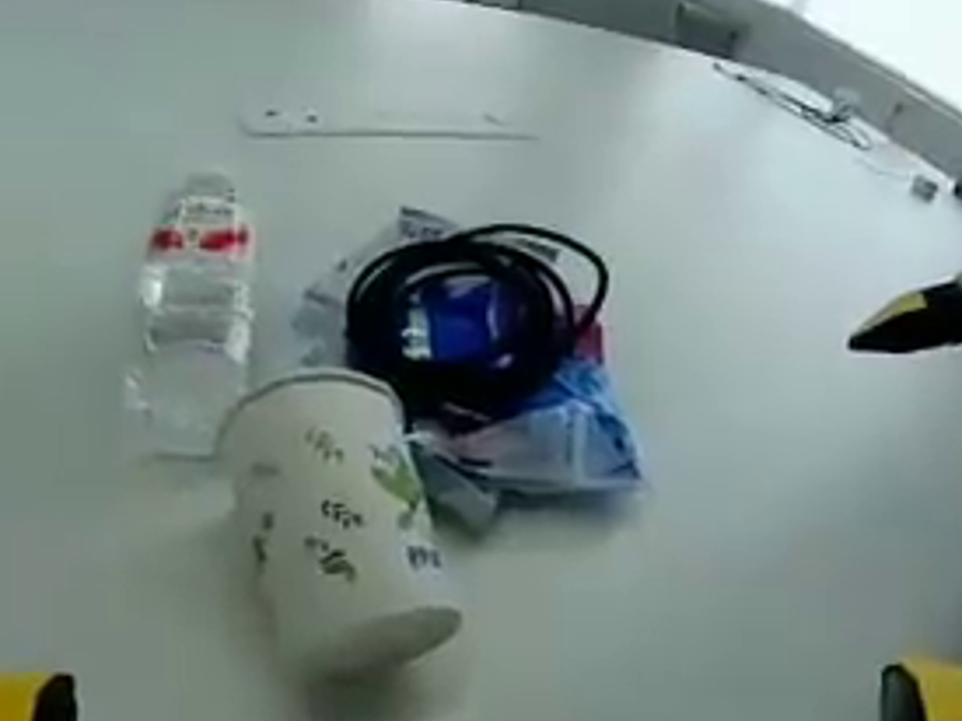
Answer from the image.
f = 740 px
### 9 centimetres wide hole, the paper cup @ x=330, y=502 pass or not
Yep.

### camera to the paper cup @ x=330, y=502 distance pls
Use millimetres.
205 millimetres.

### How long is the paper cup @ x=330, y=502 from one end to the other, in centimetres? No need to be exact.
9 centimetres.

